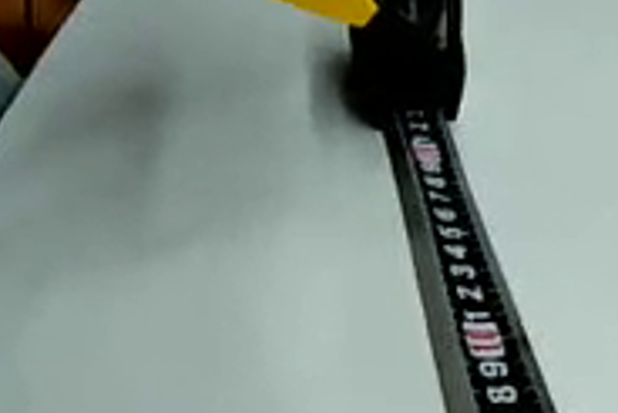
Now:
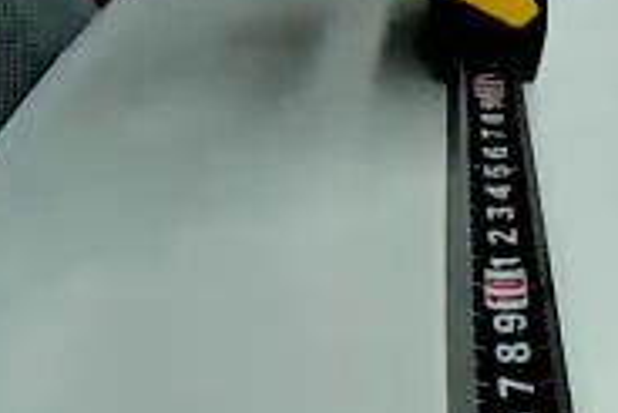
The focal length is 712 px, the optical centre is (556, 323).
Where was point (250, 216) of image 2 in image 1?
[219, 262]
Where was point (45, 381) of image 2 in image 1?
out of view
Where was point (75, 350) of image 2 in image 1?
[76, 405]
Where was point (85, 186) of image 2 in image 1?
[48, 249]
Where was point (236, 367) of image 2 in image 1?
[238, 400]
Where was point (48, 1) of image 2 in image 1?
out of view
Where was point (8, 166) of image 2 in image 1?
out of view
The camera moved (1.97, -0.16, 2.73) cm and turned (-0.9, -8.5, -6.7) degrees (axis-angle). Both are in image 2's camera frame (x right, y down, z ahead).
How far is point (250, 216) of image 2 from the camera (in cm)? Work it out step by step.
In image 1: (219, 262)
Lens distortion: too large to triangulate
Estimated depth ≈ 21.1 cm
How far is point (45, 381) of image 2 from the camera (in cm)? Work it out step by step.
In image 1: out of view, so can't triangulate
Estimated depth ≈ 16.4 cm
